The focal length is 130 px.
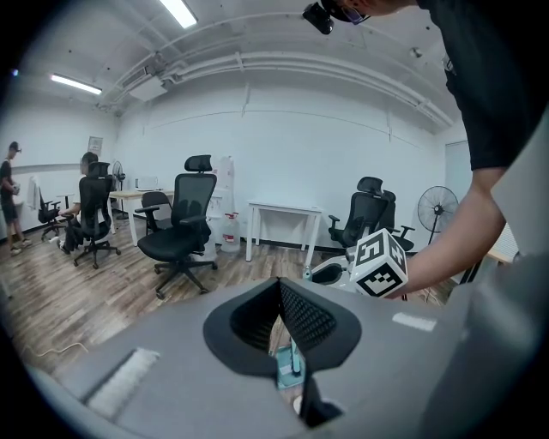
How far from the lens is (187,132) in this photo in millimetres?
1785

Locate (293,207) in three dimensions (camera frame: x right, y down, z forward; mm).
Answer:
(190, -113, 1352)

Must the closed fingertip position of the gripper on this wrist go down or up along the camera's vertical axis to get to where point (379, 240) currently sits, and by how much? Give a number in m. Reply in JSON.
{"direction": "up", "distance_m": 0.020}

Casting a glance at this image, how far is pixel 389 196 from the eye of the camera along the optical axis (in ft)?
5.390

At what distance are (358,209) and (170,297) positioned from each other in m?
1.981

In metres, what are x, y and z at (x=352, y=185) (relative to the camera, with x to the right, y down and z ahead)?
(1.162, -0.486, 1.759)

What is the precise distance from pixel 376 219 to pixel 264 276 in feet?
4.731

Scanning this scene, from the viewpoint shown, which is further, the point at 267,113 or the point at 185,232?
the point at 267,113

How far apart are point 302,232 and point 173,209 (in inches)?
67.48

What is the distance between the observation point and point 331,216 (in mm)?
1648

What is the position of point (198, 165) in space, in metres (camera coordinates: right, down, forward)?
(-0.790, -0.542, 1.165)

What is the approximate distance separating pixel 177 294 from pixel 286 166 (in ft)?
6.400

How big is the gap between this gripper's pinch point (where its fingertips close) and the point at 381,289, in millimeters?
147

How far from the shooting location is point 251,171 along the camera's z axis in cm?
184.8

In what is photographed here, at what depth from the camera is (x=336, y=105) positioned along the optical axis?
4.972 ft

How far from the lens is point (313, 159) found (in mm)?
1736

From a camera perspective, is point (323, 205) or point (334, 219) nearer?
point (334, 219)

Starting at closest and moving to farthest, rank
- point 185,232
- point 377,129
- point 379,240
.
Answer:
point 379,240, point 185,232, point 377,129

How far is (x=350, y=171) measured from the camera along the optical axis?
1.718 m

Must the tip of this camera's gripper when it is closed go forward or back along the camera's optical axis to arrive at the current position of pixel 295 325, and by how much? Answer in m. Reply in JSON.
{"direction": "back", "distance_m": 0.032}

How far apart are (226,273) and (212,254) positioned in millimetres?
312

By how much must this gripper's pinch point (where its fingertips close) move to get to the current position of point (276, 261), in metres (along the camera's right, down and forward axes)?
(0.005, 0.514, 1.539)

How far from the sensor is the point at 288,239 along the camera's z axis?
202.3 centimetres

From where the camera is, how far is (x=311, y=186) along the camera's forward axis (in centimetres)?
182.2

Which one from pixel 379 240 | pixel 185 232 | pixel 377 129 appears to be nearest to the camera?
pixel 379 240

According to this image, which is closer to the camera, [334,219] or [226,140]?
[334,219]

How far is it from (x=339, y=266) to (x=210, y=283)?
1.257 m
